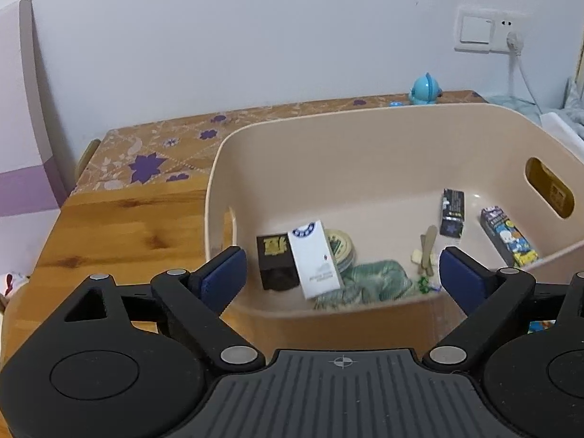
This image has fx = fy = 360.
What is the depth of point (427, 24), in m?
0.611
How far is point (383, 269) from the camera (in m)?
0.267
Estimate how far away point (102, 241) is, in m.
0.338
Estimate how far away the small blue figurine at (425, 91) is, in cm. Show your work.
Real size: about 5.7 cm
Edge pixels: (409, 100), (438, 84)
Size in pixels = sqrt((438 - 409)^2 + (100 - 84)^2) = 33 px
Distance = focal length * real size / size in pixels = 360 * 5.7 / 33 = 62.2 cm
